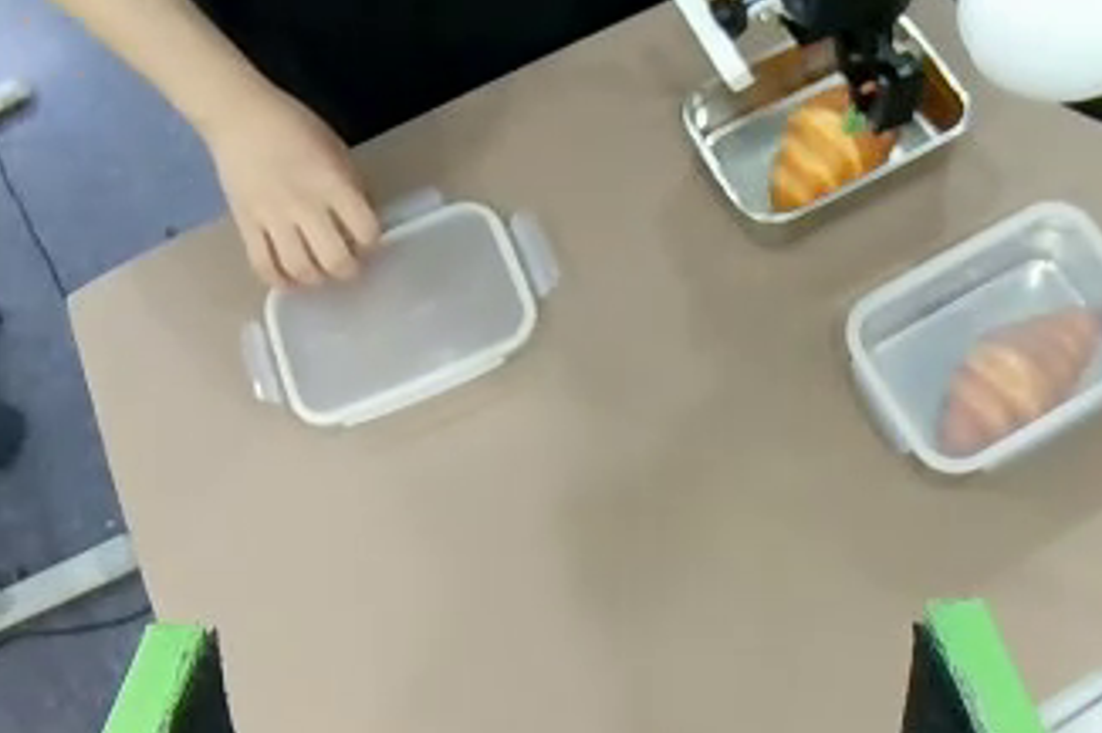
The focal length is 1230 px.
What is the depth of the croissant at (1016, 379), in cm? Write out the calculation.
Real size ≈ 6.1 cm
Edges: (990, 335), (1039, 416)
Size in the image = √((1039 − 990)² + (416 − 335)²) = 95 px
Depth = focal length × real size ÷ size in the image = 1230 × 6.1 ÷ 95 = 79.0 cm
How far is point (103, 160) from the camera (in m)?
2.129
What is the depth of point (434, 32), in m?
0.955
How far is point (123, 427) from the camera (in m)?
0.872
